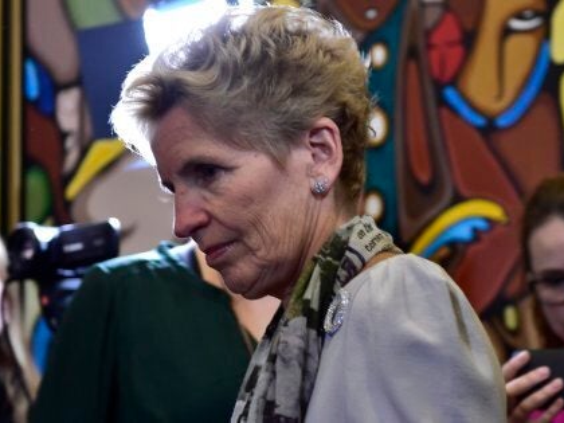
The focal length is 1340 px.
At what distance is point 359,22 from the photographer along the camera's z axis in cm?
383

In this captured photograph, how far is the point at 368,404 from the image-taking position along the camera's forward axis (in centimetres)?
120

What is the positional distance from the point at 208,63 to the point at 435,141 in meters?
2.41

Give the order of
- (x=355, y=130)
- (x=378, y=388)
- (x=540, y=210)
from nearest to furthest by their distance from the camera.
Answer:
(x=378, y=388), (x=355, y=130), (x=540, y=210)

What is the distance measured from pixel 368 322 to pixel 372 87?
2.61 m

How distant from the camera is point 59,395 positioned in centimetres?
196

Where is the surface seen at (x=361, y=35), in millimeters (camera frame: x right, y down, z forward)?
(227, -501, 3816)

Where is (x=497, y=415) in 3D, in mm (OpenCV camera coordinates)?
(200, 189, 1237)

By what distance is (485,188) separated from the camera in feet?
12.2

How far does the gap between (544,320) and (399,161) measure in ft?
4.39

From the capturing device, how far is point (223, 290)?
6.62ft

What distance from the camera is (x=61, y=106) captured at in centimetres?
377

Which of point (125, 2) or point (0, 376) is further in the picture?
point (125, 2)

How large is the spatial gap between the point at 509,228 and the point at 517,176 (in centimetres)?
15

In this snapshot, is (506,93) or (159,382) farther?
(506,93)

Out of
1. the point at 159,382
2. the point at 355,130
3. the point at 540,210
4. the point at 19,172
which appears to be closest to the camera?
the point at 355,130

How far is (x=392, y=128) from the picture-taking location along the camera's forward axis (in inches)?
149

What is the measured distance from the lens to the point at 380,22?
3.83 meters

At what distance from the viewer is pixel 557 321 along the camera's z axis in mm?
2441

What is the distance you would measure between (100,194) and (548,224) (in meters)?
1.56

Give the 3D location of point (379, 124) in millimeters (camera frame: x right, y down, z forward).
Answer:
(275, -247, 3789)

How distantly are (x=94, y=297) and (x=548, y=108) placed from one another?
2.06m

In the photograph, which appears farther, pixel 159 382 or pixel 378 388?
pixel 159 382
